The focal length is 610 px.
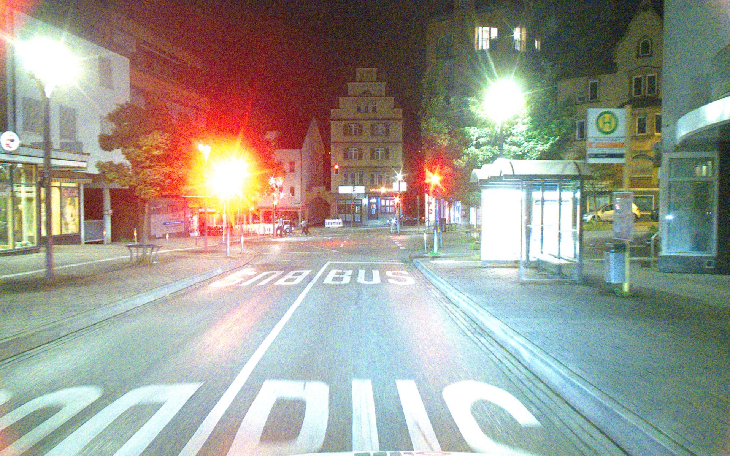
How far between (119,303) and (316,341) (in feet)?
15.7

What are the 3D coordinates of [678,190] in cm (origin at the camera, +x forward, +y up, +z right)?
(1624, 84, 812)

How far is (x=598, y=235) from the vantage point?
3153 centimetres

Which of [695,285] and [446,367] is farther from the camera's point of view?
[695,285]

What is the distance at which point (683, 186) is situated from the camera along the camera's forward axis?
53.1ft

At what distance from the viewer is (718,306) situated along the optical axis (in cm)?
993

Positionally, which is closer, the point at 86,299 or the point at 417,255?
the point at 86,299

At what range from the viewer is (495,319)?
873 cm

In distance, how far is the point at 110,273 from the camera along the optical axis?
16621 mm

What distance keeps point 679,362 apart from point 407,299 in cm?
638

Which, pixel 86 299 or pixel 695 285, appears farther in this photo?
pixel 695 285

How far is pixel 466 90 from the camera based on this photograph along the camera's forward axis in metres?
23.4

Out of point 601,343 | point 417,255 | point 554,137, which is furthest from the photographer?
point 417,255

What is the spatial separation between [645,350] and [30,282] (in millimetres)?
13327

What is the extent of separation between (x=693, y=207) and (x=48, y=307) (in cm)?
1515

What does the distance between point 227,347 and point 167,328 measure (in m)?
1.97

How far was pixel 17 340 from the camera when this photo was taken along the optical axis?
297 inches

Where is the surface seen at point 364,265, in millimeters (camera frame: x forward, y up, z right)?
(20572, -1298, -224)

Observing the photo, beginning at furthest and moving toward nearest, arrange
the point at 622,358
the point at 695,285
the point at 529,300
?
the point at 695,285
the point at 529,300
the point at 622,358

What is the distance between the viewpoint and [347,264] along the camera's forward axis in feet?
69.0

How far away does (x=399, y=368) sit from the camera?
6261 mm

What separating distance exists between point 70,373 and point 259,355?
192cm

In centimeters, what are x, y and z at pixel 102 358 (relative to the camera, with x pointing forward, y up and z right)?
(696, -146, -304)
